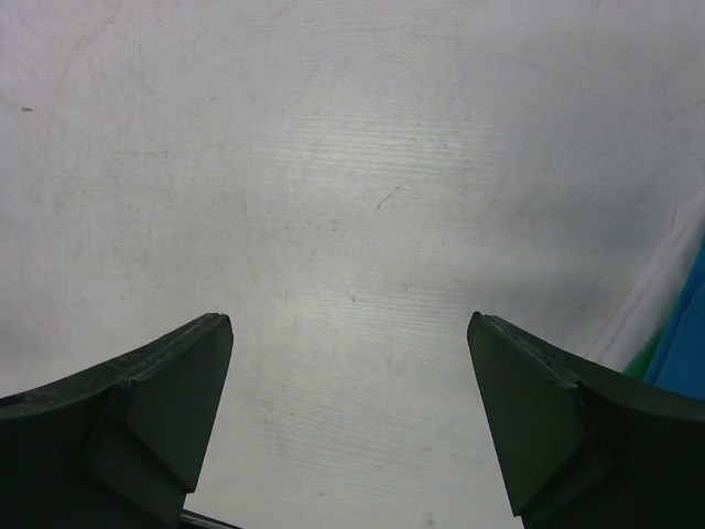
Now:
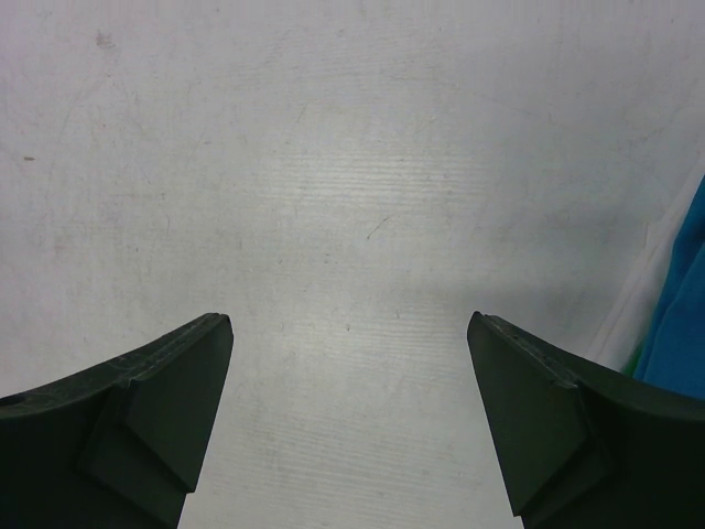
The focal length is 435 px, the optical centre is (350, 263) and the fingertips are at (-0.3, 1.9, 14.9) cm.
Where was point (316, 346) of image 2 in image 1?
[320, 316]
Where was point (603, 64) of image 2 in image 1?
[644, 27]
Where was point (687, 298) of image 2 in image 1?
out of view
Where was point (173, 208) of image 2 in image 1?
[176, 168]
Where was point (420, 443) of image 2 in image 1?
[421, 419]
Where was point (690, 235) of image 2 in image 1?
out of view
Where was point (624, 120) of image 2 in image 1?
[661, 90]
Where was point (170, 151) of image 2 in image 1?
[174, 106]
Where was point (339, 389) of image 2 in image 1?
[341, 361]
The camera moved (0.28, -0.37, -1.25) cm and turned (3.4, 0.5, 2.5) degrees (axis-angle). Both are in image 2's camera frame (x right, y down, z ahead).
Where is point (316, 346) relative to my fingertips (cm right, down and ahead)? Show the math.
In image 1: (320, 316)
Lens distortion: small
Corrected for the turn = (320, 316) rotated by (-3.4, -0.5, -2.5) degrees = (319, 344)
Shift in x = 319 - 316 = 3 px, too small to triangulate
Estimated depth ~ 33.0 cm
Right of the camera = (x - centre x) * depth / focal length = (316 - 350) * 33.0 / 435 = -2.6 cm
Down from the camera = (y - centre y) * depth / focal length = (346 - 263) * 33.0 / 435 = 6.3 cm
Offset = (right, down, depth) - fingertips = (-2.6, 6.3, 33.0) - (-0.3, 1.9, 14.9) = (-2.3, 4.4, 18.1) cm
Would closing now pinch that exact spot? no
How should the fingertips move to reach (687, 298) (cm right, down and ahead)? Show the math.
In image 1: out of view, so can't triangulate
Estimated depth ~ 20.6 cm
Right of the camera ~ 16.2 cm
Down from the camera ~ 1.7 cm
Offset = (right, down, depth) - fingertips = (16.2, 1.7, 20.6) - (-0.3, 1.9, 14.9) = (16.5, -0.2, 5.7) cm
Would closing now pinch that exact spot? no
